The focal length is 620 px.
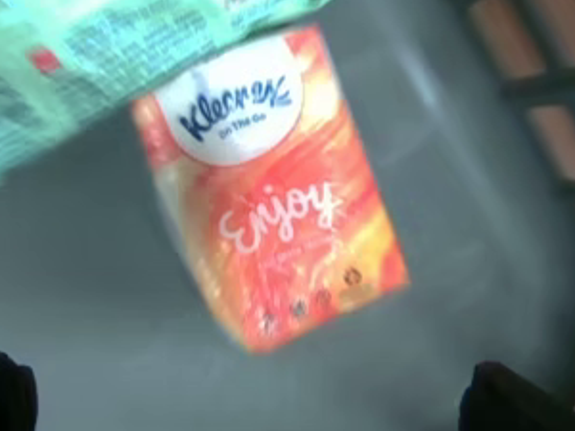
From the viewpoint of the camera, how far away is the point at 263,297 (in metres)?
0.166

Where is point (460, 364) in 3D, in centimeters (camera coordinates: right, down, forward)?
(5.6, 4.8, 21.1)

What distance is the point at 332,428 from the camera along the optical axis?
0.202 meters

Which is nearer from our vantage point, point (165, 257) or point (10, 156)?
point (10, 156)

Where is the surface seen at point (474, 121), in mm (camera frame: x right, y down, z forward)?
(58, -30, 197)

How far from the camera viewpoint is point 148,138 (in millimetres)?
151

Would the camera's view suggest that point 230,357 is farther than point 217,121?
Yes

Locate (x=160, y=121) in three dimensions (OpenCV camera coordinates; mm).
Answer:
(-32, -23, 151)

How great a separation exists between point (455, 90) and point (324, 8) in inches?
1.89

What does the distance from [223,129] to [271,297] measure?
0.046 metres

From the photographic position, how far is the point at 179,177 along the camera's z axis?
154 millimetres

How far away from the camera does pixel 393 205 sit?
0.649ft

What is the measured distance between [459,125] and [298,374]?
0.092 meters

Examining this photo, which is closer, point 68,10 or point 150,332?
point 68,10

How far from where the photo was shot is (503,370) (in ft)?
0.301

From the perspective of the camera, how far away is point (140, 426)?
0.187m

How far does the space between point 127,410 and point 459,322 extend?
108 millimetres

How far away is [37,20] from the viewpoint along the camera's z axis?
5.57 inches

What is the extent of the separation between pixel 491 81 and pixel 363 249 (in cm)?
6.6

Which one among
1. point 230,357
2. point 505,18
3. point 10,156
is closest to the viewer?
point 10,156

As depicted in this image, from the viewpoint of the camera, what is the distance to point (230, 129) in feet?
0.514

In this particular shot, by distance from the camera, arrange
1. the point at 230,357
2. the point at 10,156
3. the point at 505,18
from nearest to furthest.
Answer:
the point at 10,156, the point at 505,18, the point at 230,357
